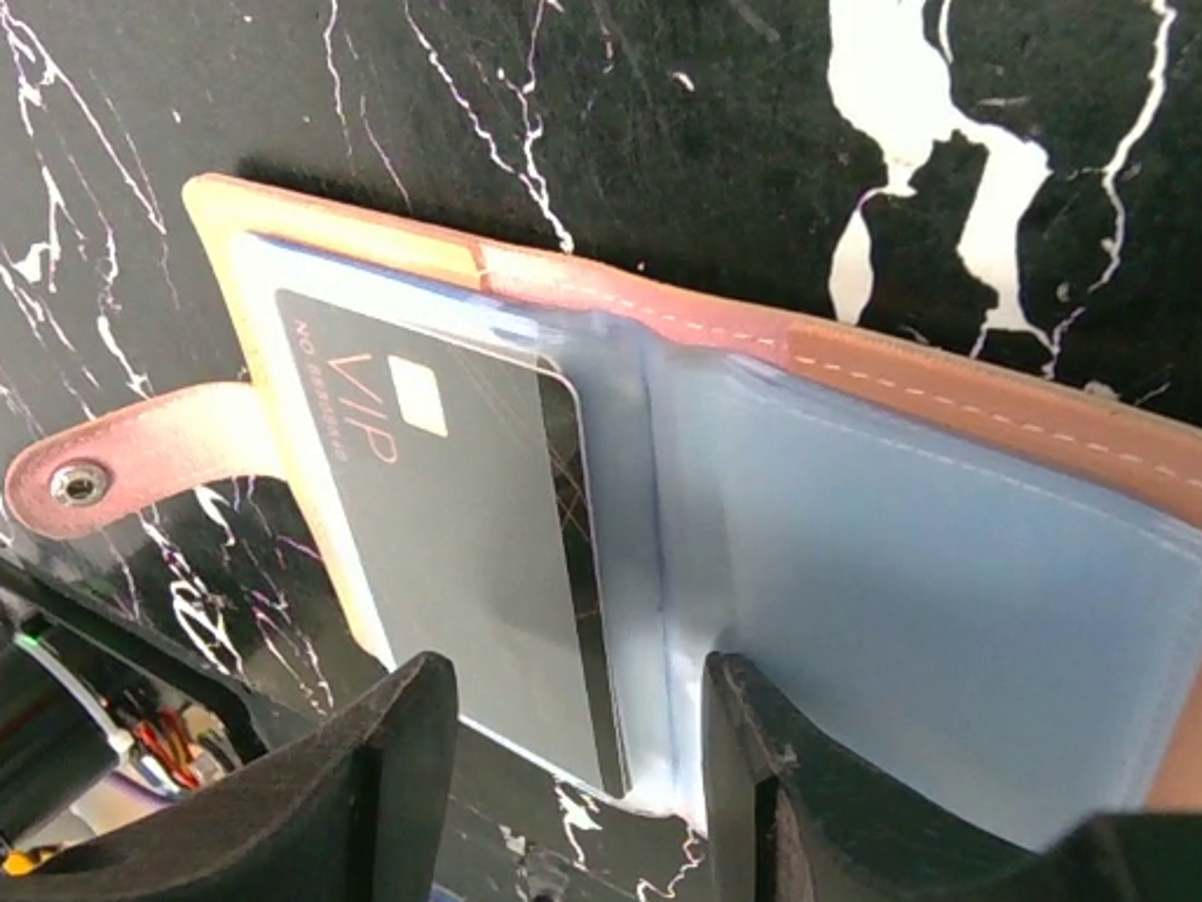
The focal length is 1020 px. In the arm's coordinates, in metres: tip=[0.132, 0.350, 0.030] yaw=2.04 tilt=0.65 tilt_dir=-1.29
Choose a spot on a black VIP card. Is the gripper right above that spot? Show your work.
Black VIP card: at (446, 425)
Going straight down, the gripper lands at: (592, 652)
Gap right in the picture ≈ -0.024 m
Gap up in the picture ≈ 0.031 m
Picture right, in the arm's axes = (cos(yaw), sin(yaw)) = (cos(2.04), sin(2.04)) = (-0.452, 0.892)
Picture up, in the arm's axes = (-sin(yaw), cos(yaw)) = (-0.892, -0.452)
Move = gap right × picture right + gap up × picture up = -0.024 × (-0.452, 0.892) + 0.031 × (-0.892, -0.452) = (-0.017, -0.035) m
Target = tip + move = (0.132, 0.350) + (-0.017, -0.035) = (0.115, 0.315) m
Distance to move = √((-0.017)² + (-0.035)²) = 0.039 m
Lined up (within 0.02 m)? 0.039 ≥ 0.02, so no
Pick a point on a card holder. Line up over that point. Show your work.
Card holder: at (964, 542)
Going straight down, the gripper lands at: (592, 652)
Gap right in the picture ≈ 0.047 m
Gap up in the picture ≈ 0.046 m
Picture right, in the arm's axes = (cos(yaw), sin(yaw)) = (cos(2.04), sin(2.04)) = (-0.452, 0.892)
Picture up, in the arm's axes = (-sin(yaw), cos(yaw)) = (-0.892, -0.452)
Move = gap right × picture right + gap up × picture up = 0.047 × (-0.452, 0.892) + 0.046 × (-0.892, -0.452) = (-0.062, 0.021) m
Target = tip + move = (0.132, 0.350) + (-0.062, 0.021) = (0.070, 0.371) m
Distance to move = √((-0.062)² + 0.021²) = 0.065 m
Lined up before moving (within 0.02 m)? 0.065 ≥ 0.02, so no
